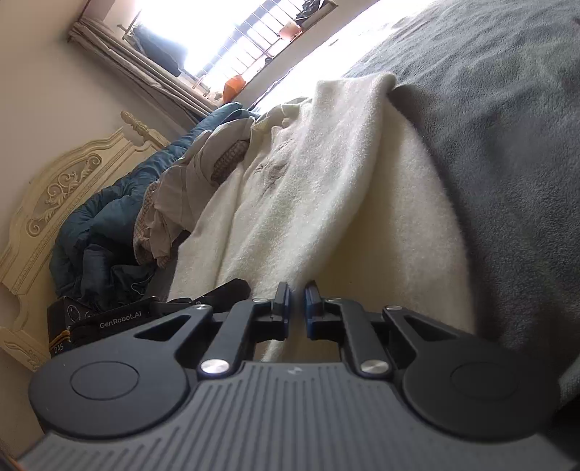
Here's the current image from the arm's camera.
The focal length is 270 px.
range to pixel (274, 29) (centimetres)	236.4
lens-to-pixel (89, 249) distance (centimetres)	83.0
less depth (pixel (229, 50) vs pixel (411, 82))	pixel (411, 82)
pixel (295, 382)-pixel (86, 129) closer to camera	pixel (295, 382)
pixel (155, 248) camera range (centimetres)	73.9
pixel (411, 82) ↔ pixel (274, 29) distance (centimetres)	283.4
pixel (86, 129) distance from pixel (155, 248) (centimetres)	154.8
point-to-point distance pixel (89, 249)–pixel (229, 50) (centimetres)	266.2
